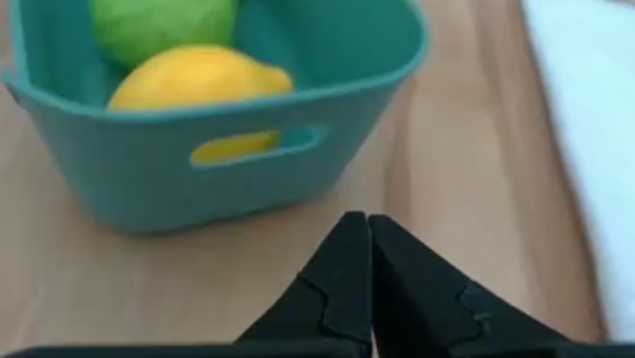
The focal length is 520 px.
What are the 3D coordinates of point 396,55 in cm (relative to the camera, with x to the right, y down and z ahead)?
(2.3, -3.5, 14.6)

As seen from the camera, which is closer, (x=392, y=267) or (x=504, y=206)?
(x=392, y=267)

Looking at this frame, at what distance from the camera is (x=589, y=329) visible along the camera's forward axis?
0.158 meters

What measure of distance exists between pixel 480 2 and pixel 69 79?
0.205 m

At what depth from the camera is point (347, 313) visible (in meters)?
0.066

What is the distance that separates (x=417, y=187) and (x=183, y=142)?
0.096 meters

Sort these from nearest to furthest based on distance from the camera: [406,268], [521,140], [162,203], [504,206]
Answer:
[406,268] < [162,203] < [504,206] < [521,140]

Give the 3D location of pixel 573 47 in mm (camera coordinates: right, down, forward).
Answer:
(123, -63, 244)

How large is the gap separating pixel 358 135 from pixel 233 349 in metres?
0.102

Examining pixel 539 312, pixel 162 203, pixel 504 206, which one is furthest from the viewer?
pixel 504 206

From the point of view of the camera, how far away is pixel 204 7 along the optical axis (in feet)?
0.556

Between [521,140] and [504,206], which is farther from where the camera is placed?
[521,140]

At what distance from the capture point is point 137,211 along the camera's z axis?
131 mm

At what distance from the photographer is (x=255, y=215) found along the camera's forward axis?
0.161 metres

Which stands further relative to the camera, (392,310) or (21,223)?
(21,223)

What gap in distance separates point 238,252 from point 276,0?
4.23 inches

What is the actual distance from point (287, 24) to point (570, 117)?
118mm

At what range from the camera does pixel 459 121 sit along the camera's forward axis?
0.207m

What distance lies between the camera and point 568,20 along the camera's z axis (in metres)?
0.262

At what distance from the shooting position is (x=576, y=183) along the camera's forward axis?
18.2 centimetres

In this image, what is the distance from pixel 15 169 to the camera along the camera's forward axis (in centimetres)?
15.4

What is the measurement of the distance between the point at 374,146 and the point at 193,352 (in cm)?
15.6

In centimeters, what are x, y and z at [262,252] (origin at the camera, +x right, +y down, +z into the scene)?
(-1.6, 2.1, 15.3)
